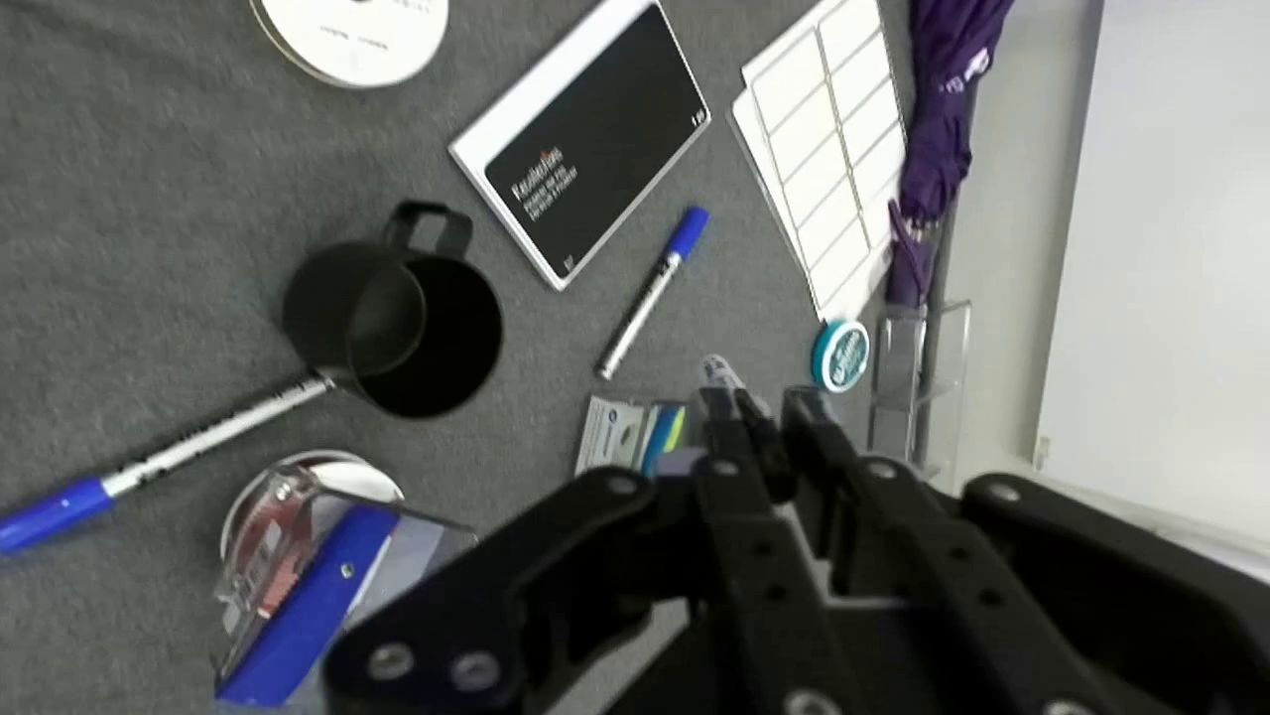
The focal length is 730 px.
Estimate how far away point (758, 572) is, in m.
0.09
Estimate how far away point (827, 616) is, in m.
0.09
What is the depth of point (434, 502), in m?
0.48
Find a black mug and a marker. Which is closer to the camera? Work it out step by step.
Black mug: pixel (390, 306), depth ≈ 41.4 cm
Marker: pixel (686, 236), depth ≈ 57.8 cm
Compare the depths: 41.4 < 57.8
Answer: black mug
